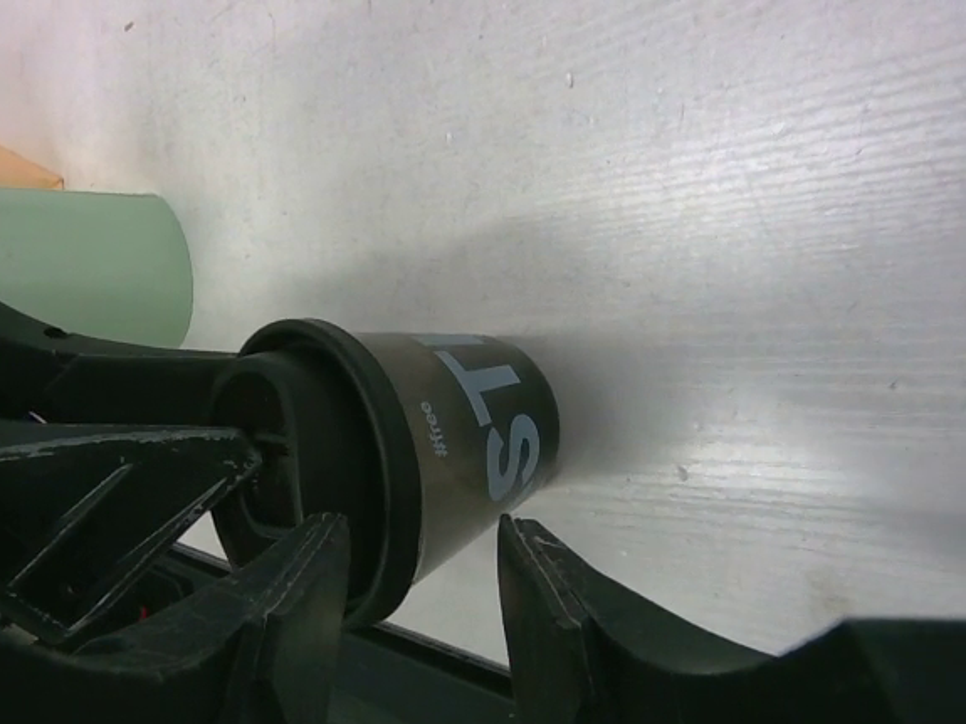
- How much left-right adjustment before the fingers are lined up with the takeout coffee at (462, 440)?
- right 1.3cm
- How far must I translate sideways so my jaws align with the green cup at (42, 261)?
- left 20.1cm
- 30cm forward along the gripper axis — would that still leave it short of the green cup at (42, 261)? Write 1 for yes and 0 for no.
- 0
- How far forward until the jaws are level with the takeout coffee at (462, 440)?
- 2.6cm
